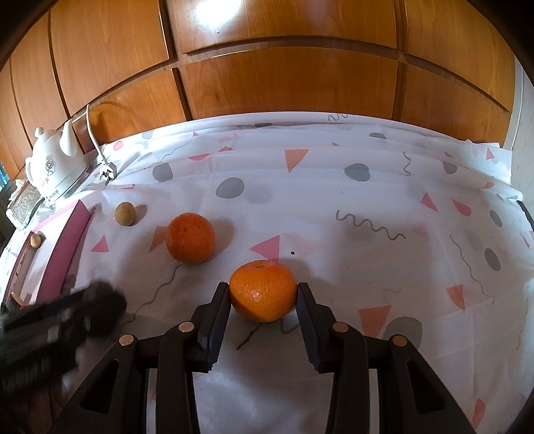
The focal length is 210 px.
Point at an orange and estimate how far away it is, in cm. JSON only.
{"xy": [262, 286], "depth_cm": 10.5}
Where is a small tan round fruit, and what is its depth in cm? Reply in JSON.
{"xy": [125, 211], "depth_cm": 18.6}
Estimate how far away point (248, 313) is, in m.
0.106
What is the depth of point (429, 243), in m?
0.141
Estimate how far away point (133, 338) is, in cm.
6.5
